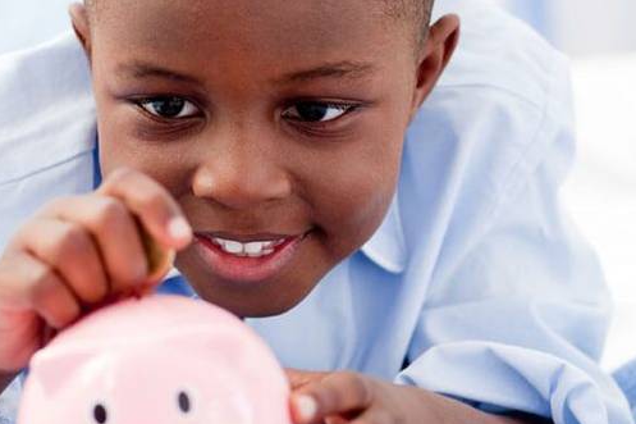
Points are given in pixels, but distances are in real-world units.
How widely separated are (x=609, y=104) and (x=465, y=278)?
3.03 ft

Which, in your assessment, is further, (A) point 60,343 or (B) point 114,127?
(B) point 114,127

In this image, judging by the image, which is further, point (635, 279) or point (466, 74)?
point (635, 279)

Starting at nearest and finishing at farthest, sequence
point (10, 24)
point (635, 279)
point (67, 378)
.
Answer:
point (67, 378)
point (635, 279)
point (10, 24)

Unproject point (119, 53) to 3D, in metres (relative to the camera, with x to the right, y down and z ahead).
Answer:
(-0.12, -0.10, 1.02)

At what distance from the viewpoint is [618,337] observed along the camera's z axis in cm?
156

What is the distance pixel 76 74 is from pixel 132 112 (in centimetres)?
23

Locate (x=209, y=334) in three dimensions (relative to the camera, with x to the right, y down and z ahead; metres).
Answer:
(-0.05, 0.06, 0.78)

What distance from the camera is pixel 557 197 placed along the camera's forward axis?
4.40 feet

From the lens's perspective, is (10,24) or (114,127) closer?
(114,127)

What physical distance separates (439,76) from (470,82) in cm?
6

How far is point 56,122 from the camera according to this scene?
3.99 ft

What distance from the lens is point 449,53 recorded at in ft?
4.02

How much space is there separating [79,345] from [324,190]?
29 cm

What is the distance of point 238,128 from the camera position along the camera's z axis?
0.98m

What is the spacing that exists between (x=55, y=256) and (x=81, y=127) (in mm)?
385

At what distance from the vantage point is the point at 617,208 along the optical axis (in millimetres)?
1967

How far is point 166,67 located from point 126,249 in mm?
187

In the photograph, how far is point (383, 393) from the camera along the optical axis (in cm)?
93

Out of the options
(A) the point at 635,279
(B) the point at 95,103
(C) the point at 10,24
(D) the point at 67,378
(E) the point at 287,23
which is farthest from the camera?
(C) the point at 10,24

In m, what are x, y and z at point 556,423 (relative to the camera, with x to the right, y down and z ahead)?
(0.16, 0.15, 1.15)

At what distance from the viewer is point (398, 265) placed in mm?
1282

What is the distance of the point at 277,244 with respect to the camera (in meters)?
1.06
